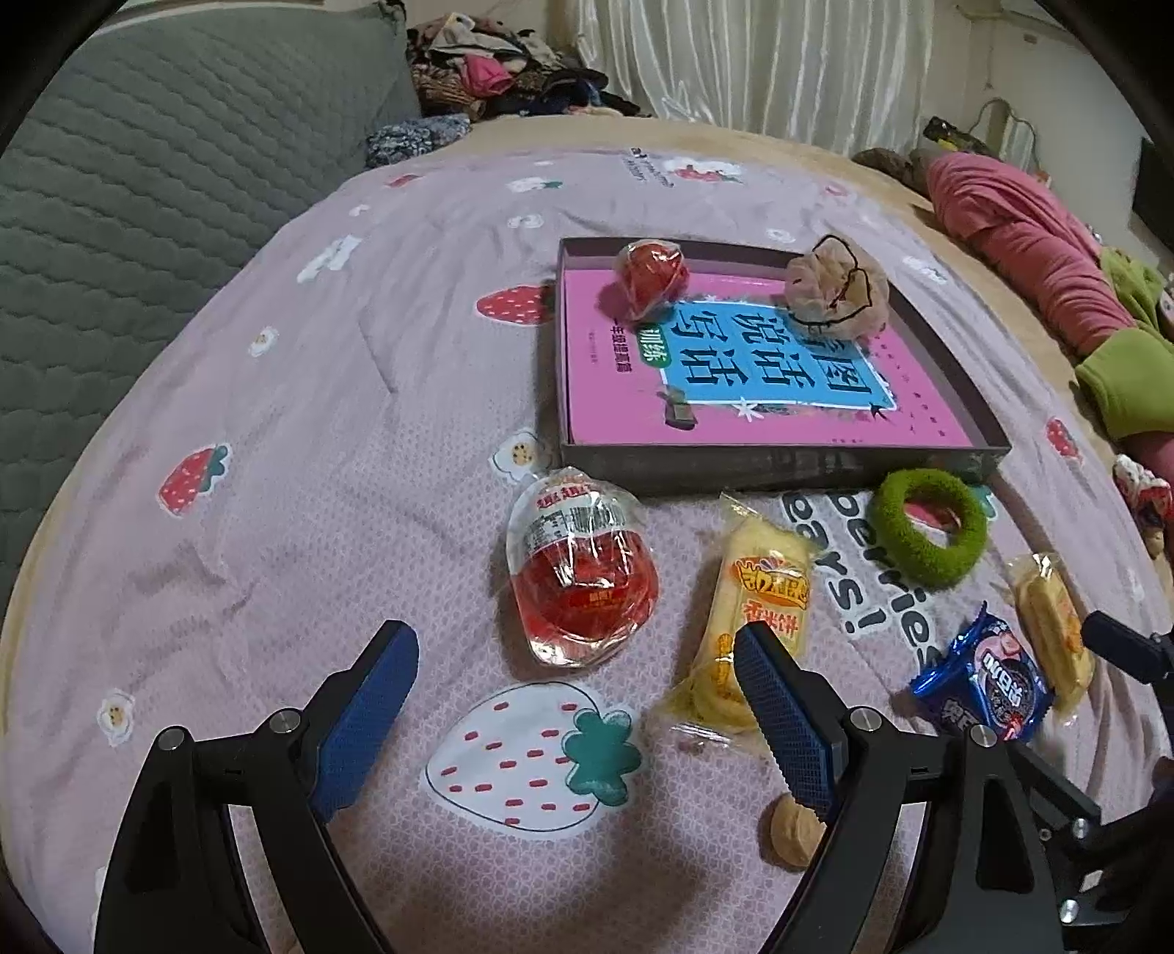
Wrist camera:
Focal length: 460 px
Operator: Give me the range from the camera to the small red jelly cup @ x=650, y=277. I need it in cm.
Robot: Roughly 27 cm.
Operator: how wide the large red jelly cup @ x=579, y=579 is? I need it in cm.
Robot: 5 cm or so.
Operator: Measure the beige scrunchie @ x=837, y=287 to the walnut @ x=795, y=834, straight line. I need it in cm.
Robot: Looks like 35 cm.
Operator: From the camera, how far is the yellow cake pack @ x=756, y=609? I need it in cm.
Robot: It's about 15 cm away.
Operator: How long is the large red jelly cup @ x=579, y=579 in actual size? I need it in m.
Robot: I'd put the large red jelly cup @ x=579, y=579 at 0.07 m.
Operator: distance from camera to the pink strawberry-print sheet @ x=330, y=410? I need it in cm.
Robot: 25 cm from the camera.
